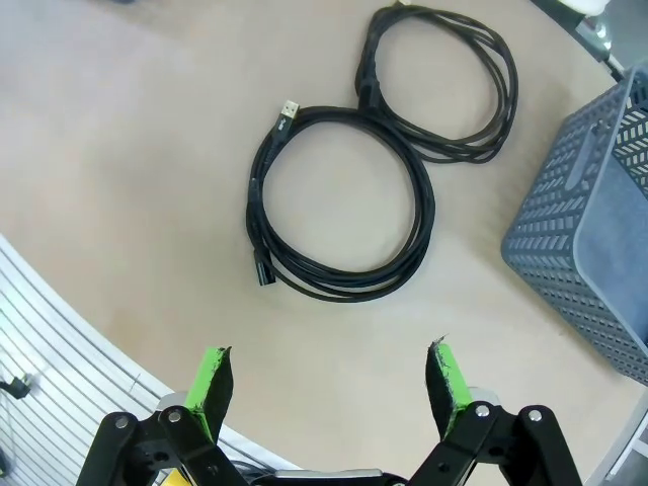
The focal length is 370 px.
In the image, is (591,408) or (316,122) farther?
(591,408)

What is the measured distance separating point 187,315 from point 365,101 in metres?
0.25

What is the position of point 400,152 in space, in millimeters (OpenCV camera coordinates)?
(68, -88, 314)

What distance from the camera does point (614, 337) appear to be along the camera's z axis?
0.25 metres

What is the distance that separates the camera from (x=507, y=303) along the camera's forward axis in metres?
0.33

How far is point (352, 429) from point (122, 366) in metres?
0.34

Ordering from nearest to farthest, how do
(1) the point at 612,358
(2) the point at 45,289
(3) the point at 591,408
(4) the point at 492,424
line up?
(4) the point at 492,424 → (1) the point at 612,358 → (3) the point at 591,408 → (2) the point at 45,289

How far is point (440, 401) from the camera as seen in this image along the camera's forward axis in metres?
0.11

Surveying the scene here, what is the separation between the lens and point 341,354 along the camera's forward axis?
12.88 inches

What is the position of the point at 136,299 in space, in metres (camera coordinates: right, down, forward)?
(-0.181, 0.046, 0.319)

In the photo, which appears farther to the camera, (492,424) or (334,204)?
(334,204)

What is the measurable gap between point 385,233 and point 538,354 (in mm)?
216

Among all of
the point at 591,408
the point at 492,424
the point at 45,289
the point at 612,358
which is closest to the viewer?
the point at 492,424

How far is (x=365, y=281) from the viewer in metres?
0.32

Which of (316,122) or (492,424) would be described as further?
(316,122)

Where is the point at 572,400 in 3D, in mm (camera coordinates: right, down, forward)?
(295, 178, 338)

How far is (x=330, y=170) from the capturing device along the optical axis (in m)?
0.32

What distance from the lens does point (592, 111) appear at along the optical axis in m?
0.27

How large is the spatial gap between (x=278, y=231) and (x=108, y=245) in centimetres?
17.2

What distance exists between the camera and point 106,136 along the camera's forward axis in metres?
0.32

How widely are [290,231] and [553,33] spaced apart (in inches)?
15.86

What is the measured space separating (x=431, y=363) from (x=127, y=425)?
10.3cm

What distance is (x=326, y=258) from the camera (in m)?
0.33
